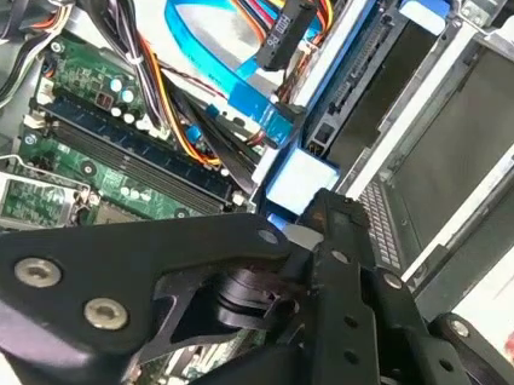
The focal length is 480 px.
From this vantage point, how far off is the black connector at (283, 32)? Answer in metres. 0.151m
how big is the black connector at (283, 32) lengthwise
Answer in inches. 1.0in
